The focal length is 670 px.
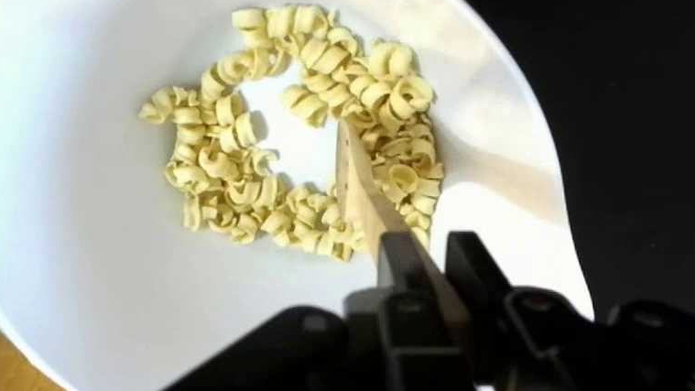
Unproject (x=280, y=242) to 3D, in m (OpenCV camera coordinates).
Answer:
(-0.044, 0.031, 0.437)

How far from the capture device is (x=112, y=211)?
1.302ft

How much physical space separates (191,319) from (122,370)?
0.177ft

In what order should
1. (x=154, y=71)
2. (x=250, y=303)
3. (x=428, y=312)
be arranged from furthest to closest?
(x=250, y=303) > (x=154, y=71) > (x=428, y=312)

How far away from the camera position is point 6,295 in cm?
34.2

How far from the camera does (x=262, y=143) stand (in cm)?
42.7

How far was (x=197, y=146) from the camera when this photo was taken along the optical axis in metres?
0.42

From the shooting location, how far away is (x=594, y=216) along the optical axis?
0.44 metres

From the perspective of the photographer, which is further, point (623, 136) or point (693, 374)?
point (623, 136)

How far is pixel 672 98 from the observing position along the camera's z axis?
1.338ft

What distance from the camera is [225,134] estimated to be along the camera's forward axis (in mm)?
415

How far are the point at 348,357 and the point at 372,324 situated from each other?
0.01m

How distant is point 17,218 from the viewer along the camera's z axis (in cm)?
35.1

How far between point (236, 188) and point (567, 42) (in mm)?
218

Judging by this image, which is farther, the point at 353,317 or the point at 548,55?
the point at 548,55

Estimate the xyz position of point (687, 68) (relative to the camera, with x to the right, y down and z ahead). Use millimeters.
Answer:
(196, -73, 401)

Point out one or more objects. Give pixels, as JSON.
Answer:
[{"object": "long wooden utensil", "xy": [361, 185]}, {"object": "white bowl", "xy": [28, 126]}]
